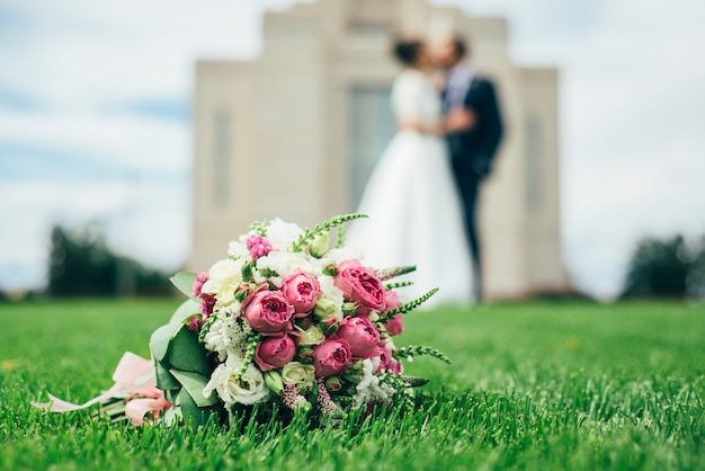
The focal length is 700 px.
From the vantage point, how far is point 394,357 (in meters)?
2.32

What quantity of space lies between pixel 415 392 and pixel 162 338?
37.2 inches

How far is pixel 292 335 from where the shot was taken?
6.64 feet

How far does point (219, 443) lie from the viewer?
1779mm

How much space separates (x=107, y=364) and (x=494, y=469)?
2.74 meters

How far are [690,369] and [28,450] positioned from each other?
3102mm

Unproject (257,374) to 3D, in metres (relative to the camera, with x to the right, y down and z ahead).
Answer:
(-0.27, 0.40, 1.99)

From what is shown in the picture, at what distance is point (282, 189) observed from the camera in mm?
25031

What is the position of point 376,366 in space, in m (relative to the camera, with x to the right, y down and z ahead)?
(0.07, 0.41, 2.16)

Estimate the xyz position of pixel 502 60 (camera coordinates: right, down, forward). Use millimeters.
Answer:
(5552, -6467, 25797)

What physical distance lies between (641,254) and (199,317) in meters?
33.4

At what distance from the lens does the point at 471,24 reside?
1022 inches

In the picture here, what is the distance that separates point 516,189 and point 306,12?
1029 cm

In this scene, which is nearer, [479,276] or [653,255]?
[479,276]

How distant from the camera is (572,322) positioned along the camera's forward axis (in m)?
7.19

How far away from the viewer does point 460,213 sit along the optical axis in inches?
408

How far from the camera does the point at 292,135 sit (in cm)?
2509

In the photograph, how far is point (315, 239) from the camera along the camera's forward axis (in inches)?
86.0

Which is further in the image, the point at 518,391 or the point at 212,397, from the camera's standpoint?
the point at 518,391

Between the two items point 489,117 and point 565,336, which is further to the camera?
point 489,117

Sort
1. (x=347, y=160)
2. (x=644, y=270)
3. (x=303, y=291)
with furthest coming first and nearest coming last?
(x=644, y=270) > (x=347, y=160) > (x=303, y=291)

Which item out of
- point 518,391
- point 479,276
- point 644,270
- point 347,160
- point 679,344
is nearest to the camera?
point 518,391

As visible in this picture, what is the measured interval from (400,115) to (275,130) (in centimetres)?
1559
